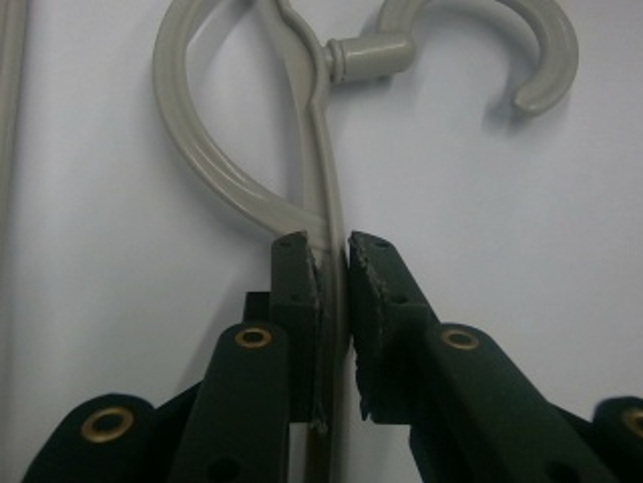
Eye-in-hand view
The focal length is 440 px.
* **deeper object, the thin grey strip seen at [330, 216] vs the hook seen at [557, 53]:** hook
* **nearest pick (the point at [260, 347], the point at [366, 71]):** point at [260, 347]
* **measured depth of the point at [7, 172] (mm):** 112
